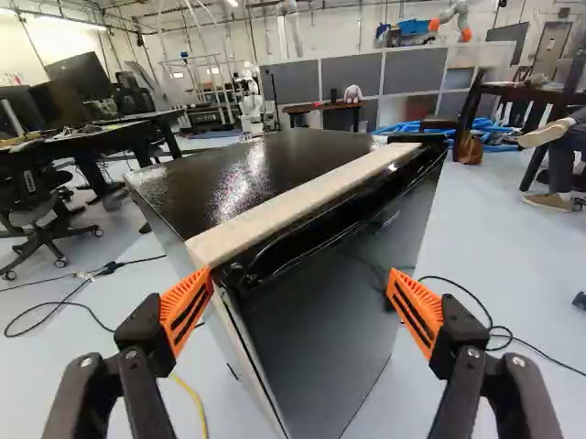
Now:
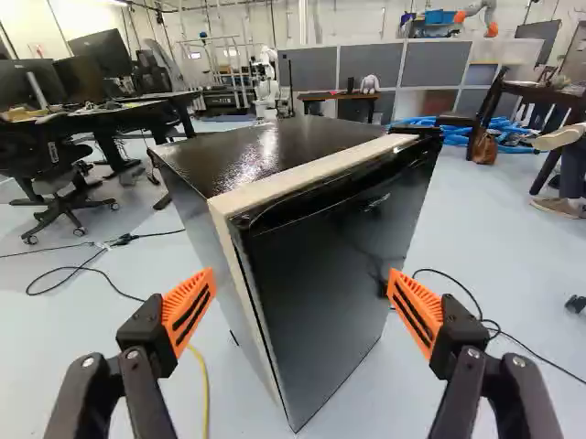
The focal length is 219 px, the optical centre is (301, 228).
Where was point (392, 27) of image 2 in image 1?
[369, 39]
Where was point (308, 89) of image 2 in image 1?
[292, 101]
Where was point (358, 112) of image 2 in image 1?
[343, 122]
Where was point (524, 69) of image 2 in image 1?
[499, 70]
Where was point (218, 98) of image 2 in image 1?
[203, 115]
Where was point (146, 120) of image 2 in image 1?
[129, 141]
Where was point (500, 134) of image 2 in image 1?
[483, 134]
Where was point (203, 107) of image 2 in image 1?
[188, 125]
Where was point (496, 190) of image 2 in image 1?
[487, 189]
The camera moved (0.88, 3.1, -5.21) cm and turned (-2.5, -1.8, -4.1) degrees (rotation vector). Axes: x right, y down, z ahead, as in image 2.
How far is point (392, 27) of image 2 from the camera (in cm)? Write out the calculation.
Same point in image 1: (369, 39)
Lens distortion: small
Without the rotation = (369, 39) rotated by (2.5, 1.8, 4.1) degrees = (394, 25)
Shift in x = 394 − 392 = 2 px, too small to triangulate
Depth by eye ≈ 661.3 cm
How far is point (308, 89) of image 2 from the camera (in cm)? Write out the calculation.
Same point in image 1: (292, 101)
Lens distortion: small
Without the rotation = (292, 101) rotated by (2.5, 1.8, 4.1) degrees = (308, 88)
Shift in y = 88 − 89 = -1 px, too small to triangulate
Depth by eye ≈ 313.8 cm
